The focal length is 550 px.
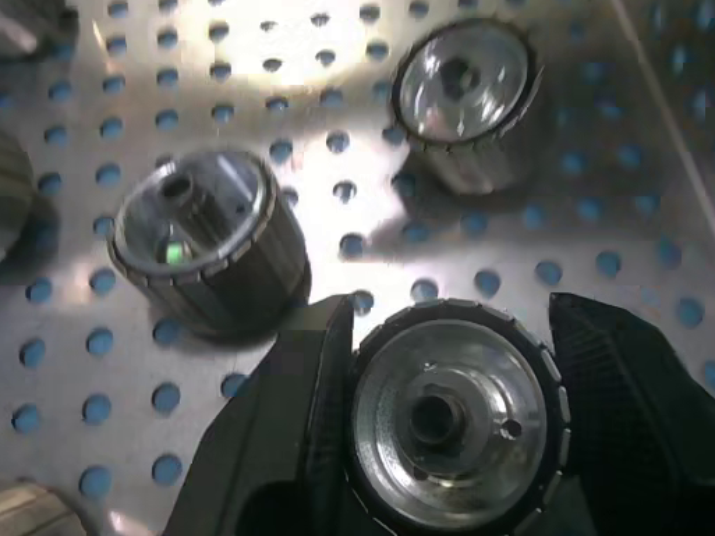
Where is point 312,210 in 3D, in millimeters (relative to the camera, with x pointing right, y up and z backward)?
(-11, 14, -138)

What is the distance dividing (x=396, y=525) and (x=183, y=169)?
8.2 cm

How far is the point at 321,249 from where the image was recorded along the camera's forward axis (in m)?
0.133

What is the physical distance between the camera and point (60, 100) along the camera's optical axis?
0.158 metres

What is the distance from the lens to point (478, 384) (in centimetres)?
8.9

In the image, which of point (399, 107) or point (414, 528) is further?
point (399, 107)

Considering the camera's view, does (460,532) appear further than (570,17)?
No

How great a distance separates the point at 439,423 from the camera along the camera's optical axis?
3.43 inches

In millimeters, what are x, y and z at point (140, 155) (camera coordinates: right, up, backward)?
(-58, 30, -149)

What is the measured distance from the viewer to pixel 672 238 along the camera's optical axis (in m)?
0.124

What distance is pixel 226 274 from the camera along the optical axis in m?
0.103

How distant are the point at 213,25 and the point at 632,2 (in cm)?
12.2

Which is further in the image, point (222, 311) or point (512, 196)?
point (512, 196)

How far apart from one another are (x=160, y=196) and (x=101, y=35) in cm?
8.9

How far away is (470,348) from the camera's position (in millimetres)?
93

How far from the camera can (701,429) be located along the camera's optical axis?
2.48 inches

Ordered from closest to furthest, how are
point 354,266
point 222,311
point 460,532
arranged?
point 460,532 → point 222,311 → point 354,266

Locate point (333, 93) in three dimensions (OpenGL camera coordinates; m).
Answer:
(-0.006, 0.048, -0.151)

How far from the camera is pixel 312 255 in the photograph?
13.3 cm

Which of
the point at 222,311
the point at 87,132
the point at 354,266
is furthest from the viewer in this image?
the point at 87,132

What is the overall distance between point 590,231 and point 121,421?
0.115 meters

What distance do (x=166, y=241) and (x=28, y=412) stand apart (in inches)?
2.02

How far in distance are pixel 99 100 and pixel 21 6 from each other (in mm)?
30
